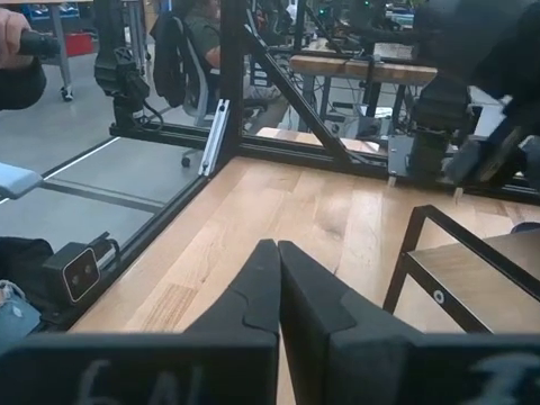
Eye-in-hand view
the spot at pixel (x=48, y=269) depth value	0.33 meters
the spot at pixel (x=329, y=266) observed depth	0.45 meters
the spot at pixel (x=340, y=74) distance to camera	1.84 meters
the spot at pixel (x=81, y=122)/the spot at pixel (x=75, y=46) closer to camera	the spot at pixel (x=81, y=122)
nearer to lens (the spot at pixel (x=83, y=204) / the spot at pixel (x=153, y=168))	the spot at pixel (x=83, y=204)
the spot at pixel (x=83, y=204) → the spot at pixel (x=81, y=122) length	1.71 meters
